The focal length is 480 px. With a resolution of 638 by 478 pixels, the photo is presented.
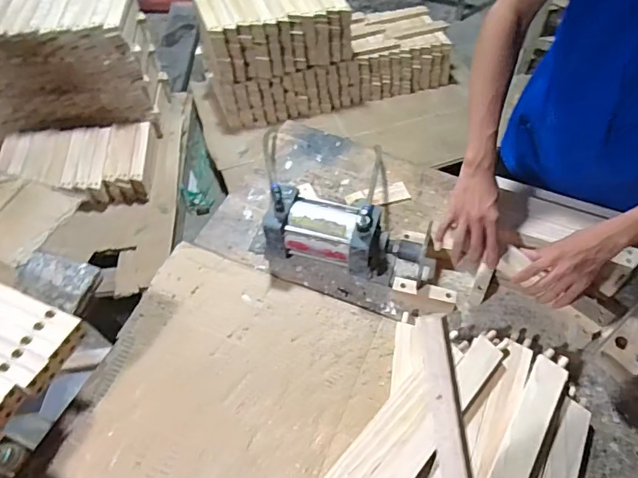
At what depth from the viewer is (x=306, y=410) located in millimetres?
715

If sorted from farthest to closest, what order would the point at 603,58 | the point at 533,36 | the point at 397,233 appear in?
the point at 533,36 → the point at 397,233 → the point at 603,58

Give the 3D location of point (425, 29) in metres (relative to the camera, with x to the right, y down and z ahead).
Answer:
(0.472, -0.930, 2.086)

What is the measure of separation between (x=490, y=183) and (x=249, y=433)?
52.0 cm

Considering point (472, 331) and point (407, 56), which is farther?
point (407, 56)

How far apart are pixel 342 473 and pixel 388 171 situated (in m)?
0.60

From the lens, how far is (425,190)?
0.98m

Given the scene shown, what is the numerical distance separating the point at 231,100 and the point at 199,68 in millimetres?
521

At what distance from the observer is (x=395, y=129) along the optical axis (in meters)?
2.19

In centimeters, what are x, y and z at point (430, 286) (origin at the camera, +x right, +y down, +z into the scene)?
(18.8, 8.1, 79.3)

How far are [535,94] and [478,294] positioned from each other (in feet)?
1.32

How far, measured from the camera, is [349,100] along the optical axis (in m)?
2.08

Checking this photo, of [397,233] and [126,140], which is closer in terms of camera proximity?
[397,233]

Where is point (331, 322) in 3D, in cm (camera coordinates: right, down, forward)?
(2.2, 13.8, 79.2)

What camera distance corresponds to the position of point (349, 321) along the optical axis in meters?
0.79

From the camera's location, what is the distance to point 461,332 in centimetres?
77.8

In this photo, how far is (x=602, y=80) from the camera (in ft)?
2.42

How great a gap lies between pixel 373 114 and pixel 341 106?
168 millimetres

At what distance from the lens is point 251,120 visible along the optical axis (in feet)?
6.46

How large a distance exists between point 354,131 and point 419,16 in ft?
2.06

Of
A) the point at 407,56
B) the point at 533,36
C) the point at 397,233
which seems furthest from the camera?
the point at 407,56

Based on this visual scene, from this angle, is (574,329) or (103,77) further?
(103,77)

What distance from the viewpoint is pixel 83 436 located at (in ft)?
2.34
